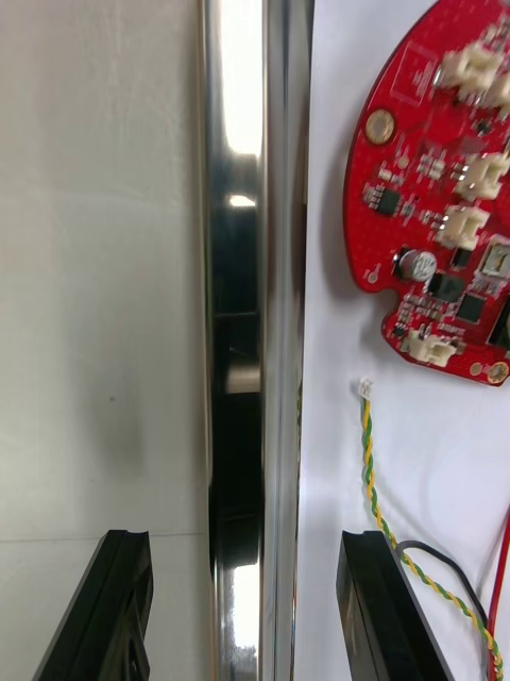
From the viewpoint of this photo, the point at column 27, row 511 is 0.122 meters away.
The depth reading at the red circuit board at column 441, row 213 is 0.092 meters.
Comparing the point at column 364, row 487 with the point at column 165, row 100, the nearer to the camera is the point at column 165, row 100.
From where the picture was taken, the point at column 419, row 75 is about 0.083 meters away.
